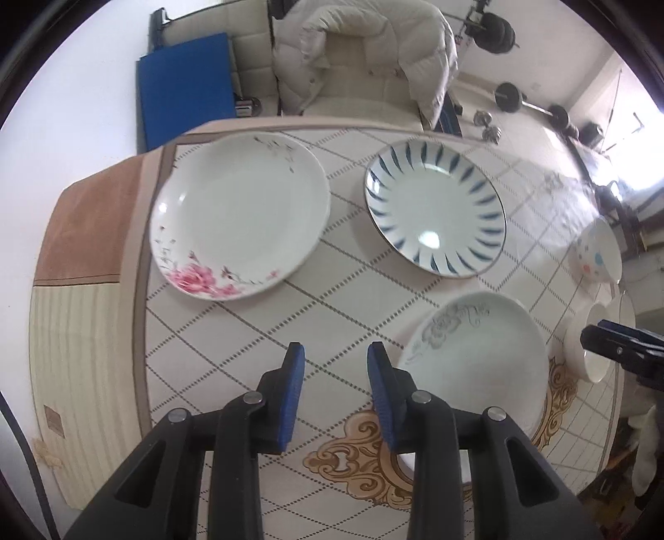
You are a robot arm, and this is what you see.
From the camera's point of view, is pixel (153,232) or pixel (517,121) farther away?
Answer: pixel (517,121)
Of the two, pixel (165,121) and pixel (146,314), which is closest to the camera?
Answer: pixel (146,314)
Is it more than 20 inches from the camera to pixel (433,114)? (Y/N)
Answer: Y
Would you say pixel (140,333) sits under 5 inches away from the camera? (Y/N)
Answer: N
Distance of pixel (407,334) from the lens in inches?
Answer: 10.3 inches
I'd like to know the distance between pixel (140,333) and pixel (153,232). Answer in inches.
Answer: 5.0 inches
